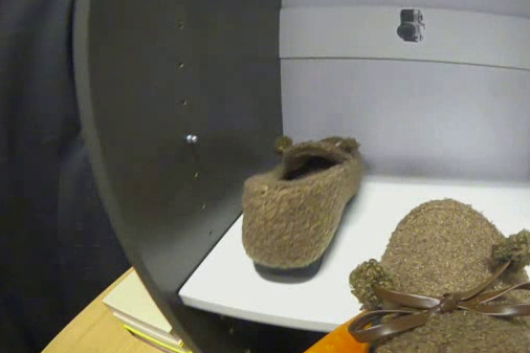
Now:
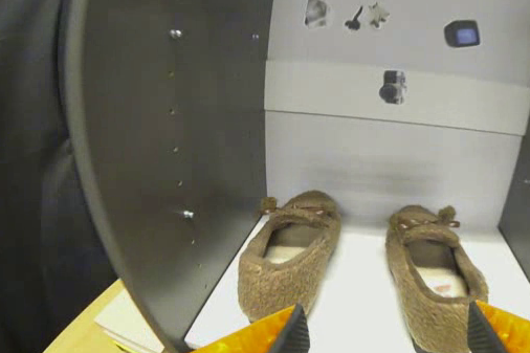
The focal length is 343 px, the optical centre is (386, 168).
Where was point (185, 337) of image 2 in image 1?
[181, 290]
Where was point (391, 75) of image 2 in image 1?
[408, 14]
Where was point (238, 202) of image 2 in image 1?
[252, 155]
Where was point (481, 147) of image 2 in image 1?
[508, 84]
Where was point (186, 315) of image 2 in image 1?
[187, 265]
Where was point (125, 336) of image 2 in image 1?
[137, 318]
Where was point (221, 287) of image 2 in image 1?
[231, 233]
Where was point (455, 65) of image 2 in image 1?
[472, 2]
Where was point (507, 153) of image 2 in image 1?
out of view
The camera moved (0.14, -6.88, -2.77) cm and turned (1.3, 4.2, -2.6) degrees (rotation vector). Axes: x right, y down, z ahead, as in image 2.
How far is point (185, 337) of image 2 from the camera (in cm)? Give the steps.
Match in image 1: (181, 290)
Lens distortion: too large to triangulate
Depth by eye ≈ 22.2 cm
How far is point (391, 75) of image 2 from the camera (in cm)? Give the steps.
Match in image 1: (408, 14)
Lens distortion: too large to triangulate
Depth by eye ≈ 39.9 cm
